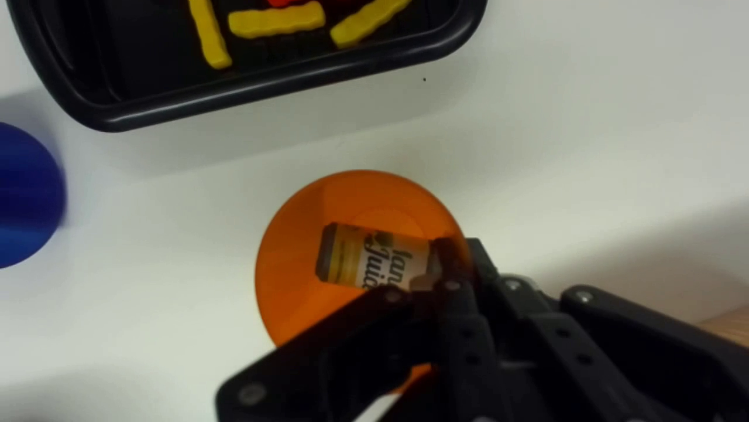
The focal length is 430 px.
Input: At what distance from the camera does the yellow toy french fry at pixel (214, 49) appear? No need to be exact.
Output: ~24 cm
